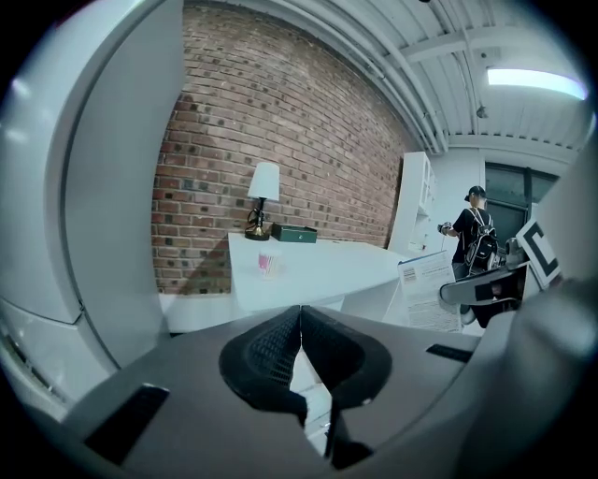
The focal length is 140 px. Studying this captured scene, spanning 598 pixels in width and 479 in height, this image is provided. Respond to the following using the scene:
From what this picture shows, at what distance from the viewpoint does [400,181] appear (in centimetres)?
169.0

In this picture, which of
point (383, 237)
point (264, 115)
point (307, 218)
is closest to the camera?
point (264, 115)

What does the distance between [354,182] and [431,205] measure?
192.8cm

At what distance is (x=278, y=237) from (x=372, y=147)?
1339 mm

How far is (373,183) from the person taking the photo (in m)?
1.35

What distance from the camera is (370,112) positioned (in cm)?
111.7

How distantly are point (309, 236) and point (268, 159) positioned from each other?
0.53 m

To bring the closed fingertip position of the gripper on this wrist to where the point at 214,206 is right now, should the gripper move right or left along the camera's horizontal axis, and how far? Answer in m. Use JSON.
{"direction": "left", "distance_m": 0.473}

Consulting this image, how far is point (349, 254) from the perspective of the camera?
2.630 ft

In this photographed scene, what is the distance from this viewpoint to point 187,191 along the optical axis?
1.944ft

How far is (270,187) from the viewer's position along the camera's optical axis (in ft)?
2.21

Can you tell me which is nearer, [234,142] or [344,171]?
[234,142]

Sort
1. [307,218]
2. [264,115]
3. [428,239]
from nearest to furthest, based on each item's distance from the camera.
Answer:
1. [264,115]
2. [307,218]
3. [428,239]

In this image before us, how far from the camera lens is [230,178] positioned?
692 millimetres

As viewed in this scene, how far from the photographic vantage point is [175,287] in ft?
2.10

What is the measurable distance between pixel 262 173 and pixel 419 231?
2.49m

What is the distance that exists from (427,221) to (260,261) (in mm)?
2644

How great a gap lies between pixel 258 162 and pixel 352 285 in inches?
30.92

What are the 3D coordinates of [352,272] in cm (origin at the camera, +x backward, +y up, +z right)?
(-51.1, -13.9, 19.8)

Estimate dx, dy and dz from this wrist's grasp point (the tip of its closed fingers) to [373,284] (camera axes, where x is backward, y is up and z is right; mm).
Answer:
(-322, -111, 236)

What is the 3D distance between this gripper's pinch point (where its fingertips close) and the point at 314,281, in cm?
29.6

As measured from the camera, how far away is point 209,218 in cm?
68.6

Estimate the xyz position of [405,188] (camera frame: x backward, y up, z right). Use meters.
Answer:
(-1.534, 0.618, 1.347)

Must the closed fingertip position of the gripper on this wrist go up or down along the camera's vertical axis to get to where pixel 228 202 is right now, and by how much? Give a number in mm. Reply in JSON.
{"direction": "up", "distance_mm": 240}

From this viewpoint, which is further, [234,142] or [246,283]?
[234,142]

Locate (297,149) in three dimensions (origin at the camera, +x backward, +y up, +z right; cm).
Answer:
(-84.8, 57.6, -2.1)

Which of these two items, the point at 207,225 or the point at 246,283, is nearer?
the point at 246,283
